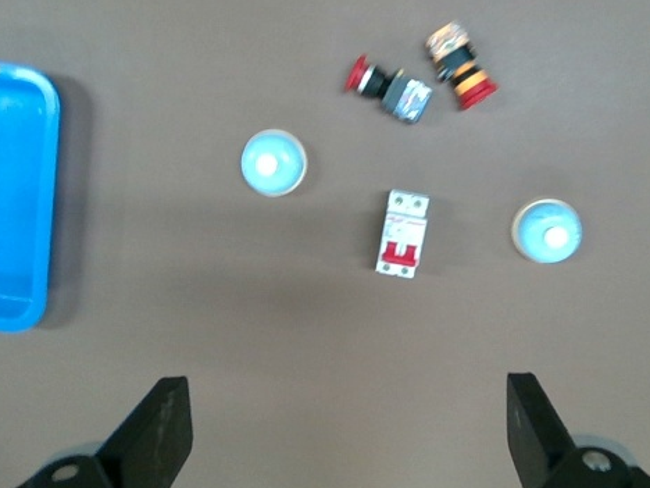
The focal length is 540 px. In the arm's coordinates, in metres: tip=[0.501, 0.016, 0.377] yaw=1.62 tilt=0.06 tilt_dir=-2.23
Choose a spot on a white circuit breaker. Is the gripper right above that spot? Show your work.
White circuit breaker: pixel (404, 235)
Going straight down, the gripper lands at: (383, 226)
Gap right in the picture: about 0.019 m
Gap up in the picture: about -0.008 m
Picture right, in the arm's axes = (cos(yaw), sin(yaw)) = (cos(1.62), sin(1.62)) = (-0.049, 0.999)
Picture up, in the arm's axes = (-sin(yaw), cos(yaw)) = (-0.999, -0.049)
Move = gap right * picture right + gap up * picture up = 0.019 * (-0.049, 0.999) + (-0.008) * (-0.999, -0.049) = (0.007, 0.019) m
Target = tip + move = (0.501, 0.016) + (0.007, 0.019) = (0.508, 0.035) m
Distance to move = sqrt(0.007^2 + 0.019^2) = 0.02025 m
Lined up (within 0.02 m)? 0.02025 >= 0.02, so no
